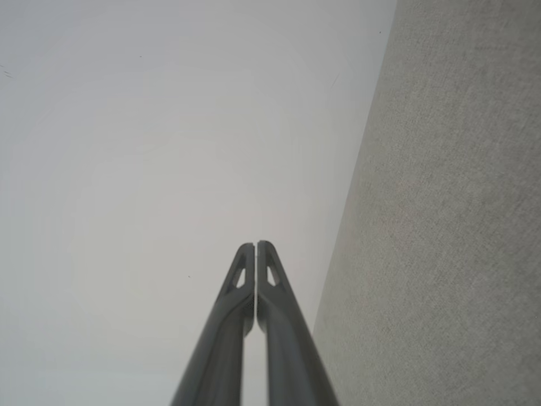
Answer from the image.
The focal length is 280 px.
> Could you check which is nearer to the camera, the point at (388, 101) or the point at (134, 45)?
point at (388, 101)
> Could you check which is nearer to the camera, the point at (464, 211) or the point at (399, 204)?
point at (464, 211)
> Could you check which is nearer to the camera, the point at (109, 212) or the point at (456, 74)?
point at (456, 74)
